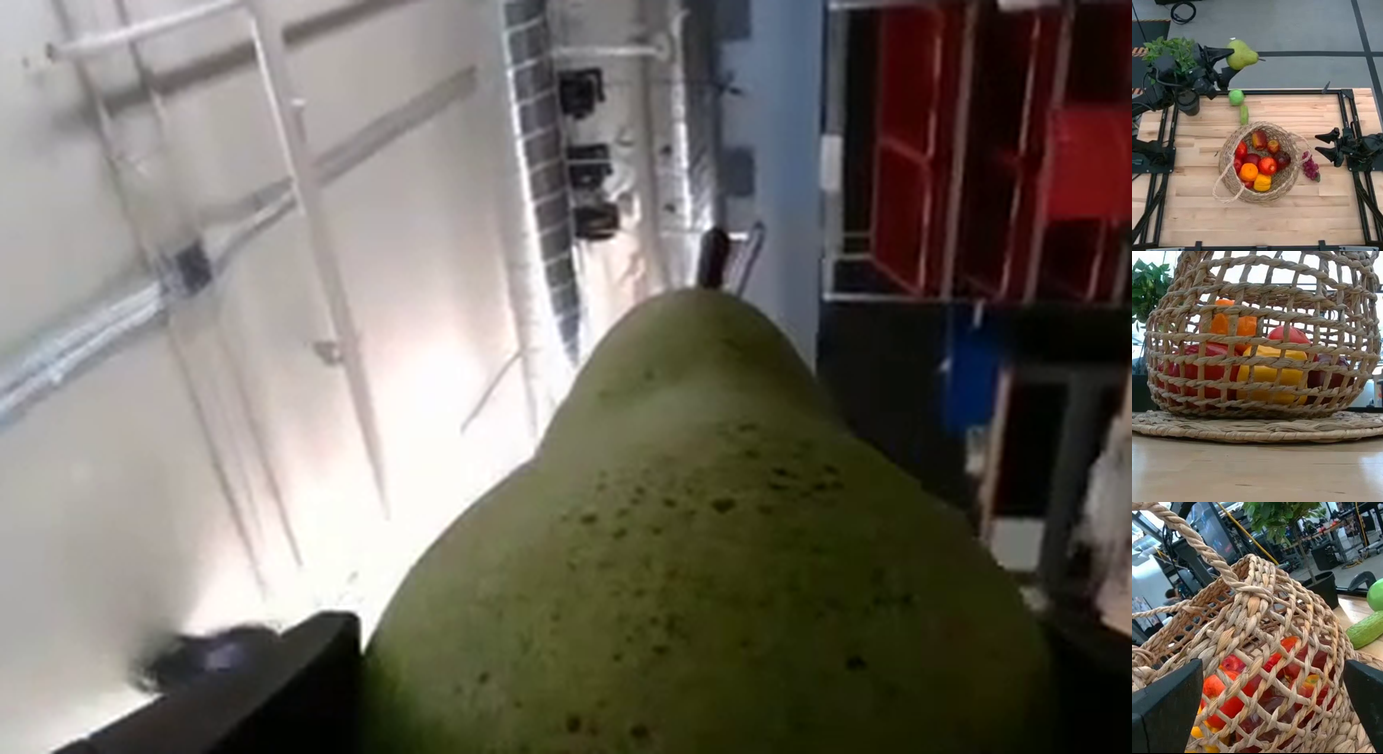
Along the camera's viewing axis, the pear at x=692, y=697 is eight centimetres out.
